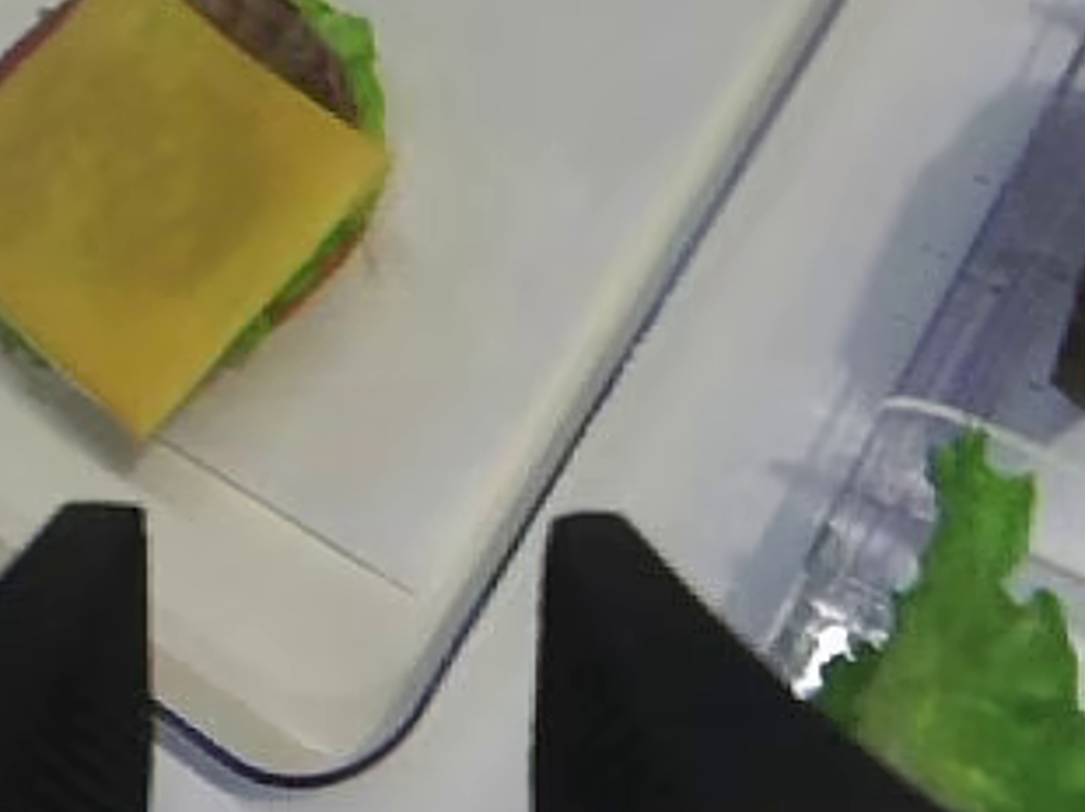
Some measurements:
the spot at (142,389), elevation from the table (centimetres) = 4.8
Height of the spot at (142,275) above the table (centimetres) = 4.9
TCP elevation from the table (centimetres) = 23.8
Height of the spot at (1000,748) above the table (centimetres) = 8.5
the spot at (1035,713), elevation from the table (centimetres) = 9.2
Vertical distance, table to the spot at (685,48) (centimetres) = 0.0
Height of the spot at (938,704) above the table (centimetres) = 7.7
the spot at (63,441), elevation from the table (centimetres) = 0.0
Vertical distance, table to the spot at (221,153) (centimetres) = 4.8
